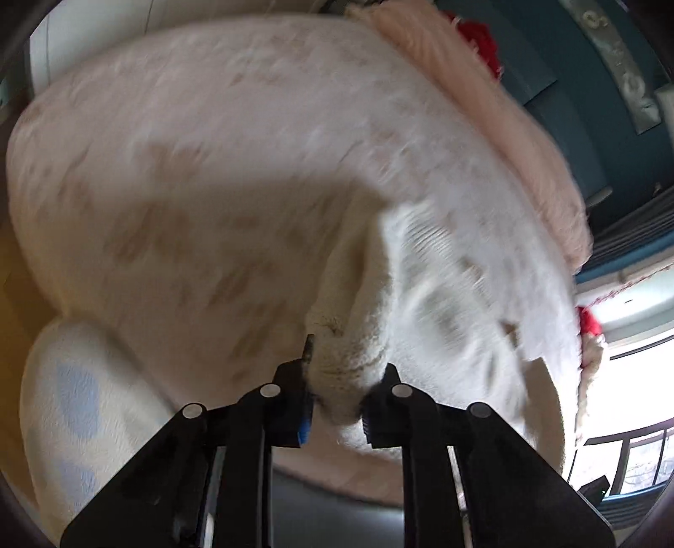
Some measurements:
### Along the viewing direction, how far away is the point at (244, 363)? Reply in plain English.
I'd estimate 14.5cm.

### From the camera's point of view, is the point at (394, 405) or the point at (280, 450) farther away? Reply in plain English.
The point at (280, 450) is the more distant one.

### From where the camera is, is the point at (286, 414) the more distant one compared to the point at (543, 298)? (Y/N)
N.

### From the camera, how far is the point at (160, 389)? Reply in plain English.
About 11.3cm from the camera.

